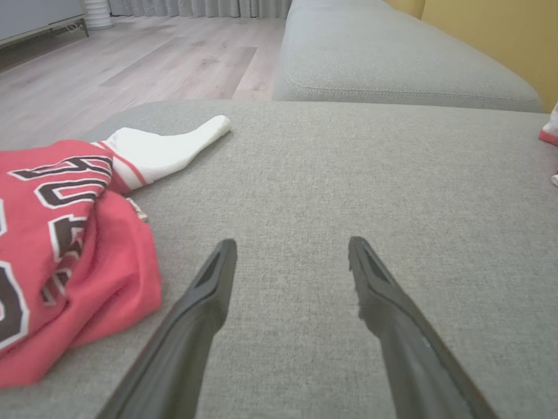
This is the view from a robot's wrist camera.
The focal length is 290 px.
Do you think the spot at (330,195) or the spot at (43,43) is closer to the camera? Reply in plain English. The spot at (330,195) is closer to the camera.
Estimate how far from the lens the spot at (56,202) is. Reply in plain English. I'd say 15.4 centimeters.
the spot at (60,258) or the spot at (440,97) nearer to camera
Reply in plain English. The spot at (60,258), I think.
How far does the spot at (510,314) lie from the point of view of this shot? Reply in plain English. Looks like 14.5 centimeters.
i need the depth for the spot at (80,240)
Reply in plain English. Close to 15.3 centimeters.
